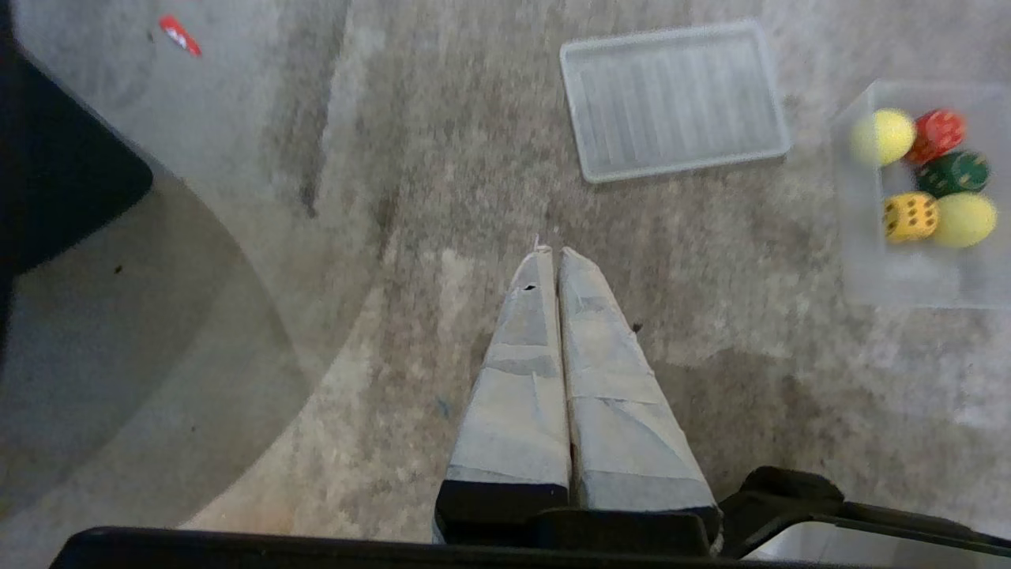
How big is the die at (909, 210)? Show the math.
Physical span ≈ 5.6 cm
Edge pixels: (907, 193), (914, 240)
Span in pixels = sqrt((914 - 907)^2 + (240 - 193)^2) = 48 px
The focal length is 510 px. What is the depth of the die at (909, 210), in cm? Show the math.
Distance from the camera = focal length * physical span / span in pixels = 510 * 5.6 / 48 = 59.5 cm
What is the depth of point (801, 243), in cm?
64.1
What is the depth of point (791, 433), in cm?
61.4
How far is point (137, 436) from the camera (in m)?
0.58
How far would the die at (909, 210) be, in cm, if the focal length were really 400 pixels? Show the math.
Distance from the camera = focal length * physical span / span in pixels = 400 * 5.6 / 48 = 46.7 cm
